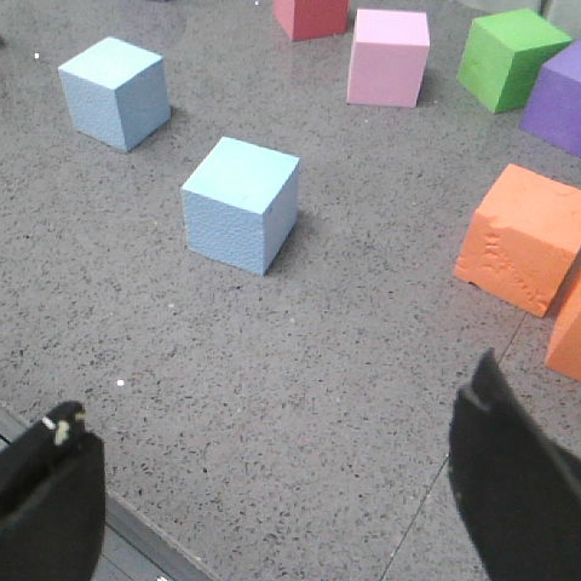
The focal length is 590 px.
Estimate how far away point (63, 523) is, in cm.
9.8
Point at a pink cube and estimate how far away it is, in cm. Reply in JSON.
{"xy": [390, 47], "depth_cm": 50.7}
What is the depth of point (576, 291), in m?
0.356
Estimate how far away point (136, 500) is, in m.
0.311
